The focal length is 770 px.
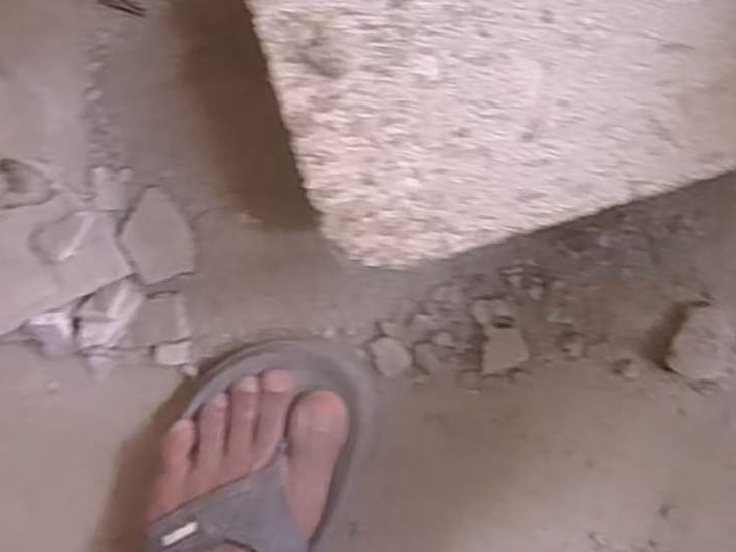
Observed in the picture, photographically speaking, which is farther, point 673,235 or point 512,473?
point 512,473

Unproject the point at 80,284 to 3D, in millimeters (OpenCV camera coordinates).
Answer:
(-174, 1, 486)

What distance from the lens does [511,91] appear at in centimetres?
32.7

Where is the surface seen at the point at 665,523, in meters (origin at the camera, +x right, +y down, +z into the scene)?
(0.173, 0.138, 0.465)

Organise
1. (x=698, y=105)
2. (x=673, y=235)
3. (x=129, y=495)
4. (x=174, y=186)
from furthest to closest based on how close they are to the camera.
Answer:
1. (x=129, y=495)
2. (x=174, y=186)
3. (x=673, y=235)
4. (x=698, y=105)

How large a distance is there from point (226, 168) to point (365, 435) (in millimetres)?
180

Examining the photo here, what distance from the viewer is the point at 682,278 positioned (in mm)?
435

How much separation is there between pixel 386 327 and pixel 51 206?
221mm

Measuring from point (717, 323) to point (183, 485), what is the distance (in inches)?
12.57

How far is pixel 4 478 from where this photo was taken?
0.543 meters

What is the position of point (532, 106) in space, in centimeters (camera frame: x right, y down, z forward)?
(7.3, -7.6, 32.6)

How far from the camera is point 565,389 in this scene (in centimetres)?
46.1

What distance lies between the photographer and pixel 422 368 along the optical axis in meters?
0.469

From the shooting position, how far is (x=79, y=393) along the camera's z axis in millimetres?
518

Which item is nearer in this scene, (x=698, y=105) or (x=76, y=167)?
(x=698, y=105)

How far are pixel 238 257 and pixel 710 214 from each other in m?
0.279

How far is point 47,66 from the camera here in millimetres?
474

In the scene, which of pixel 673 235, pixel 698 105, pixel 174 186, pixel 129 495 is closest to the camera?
pixel 698 105

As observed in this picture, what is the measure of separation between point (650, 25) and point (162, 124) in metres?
0.294

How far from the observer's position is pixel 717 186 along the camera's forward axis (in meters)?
0.420

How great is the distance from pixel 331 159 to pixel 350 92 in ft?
0.103

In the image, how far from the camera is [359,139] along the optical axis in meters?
0.339
